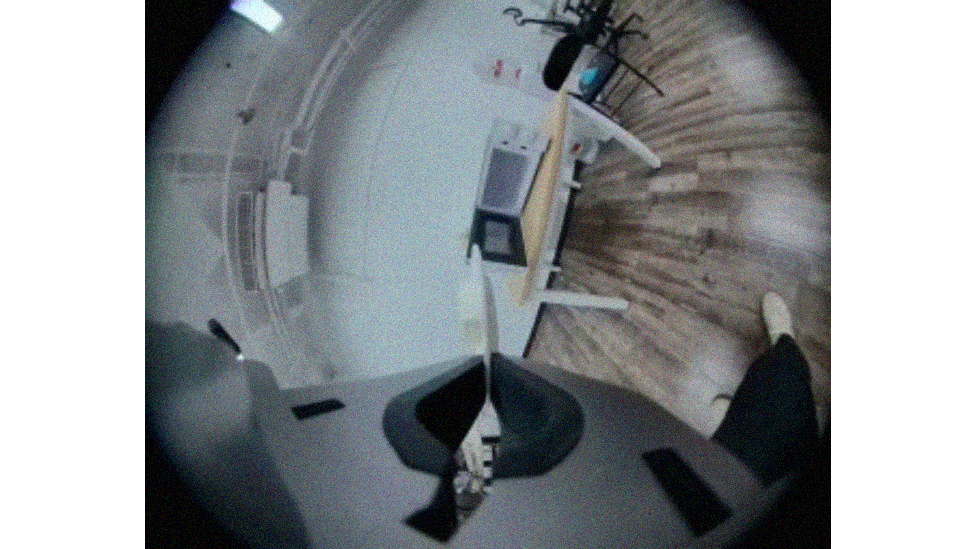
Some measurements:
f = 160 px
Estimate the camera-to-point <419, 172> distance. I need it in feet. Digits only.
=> 4.5
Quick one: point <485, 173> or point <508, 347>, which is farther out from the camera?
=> point <508, 347>
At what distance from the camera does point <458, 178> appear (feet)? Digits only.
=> 4.7
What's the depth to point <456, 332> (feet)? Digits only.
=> 6.0
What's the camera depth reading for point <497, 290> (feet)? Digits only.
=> 5.7
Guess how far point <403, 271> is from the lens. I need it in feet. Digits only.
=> 5.2
